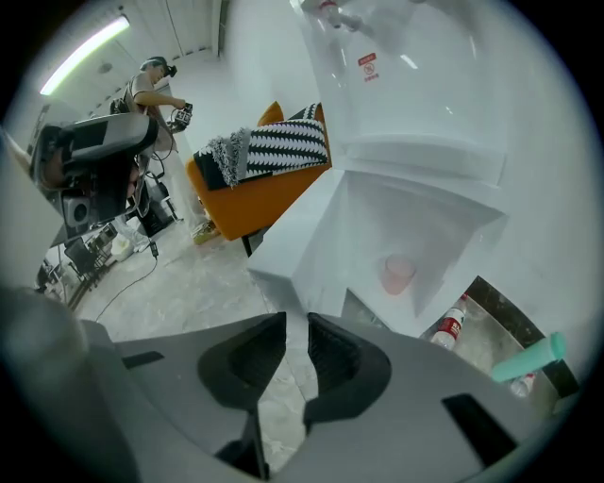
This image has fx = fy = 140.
the camera and the point at (359, 134) less than 3in apart? (Y/N) N
Range to the point at (245, 142)? I need it in inches. I'd say 17.0in.
How far away from the viewer does the point at (249, 279) sit? I need it in inches. 24.5in, roughly.
Distance from camera: which is greater, the point at (180, 236) or the point at (217, 250)? The point at (180, 236) is the more distant one.
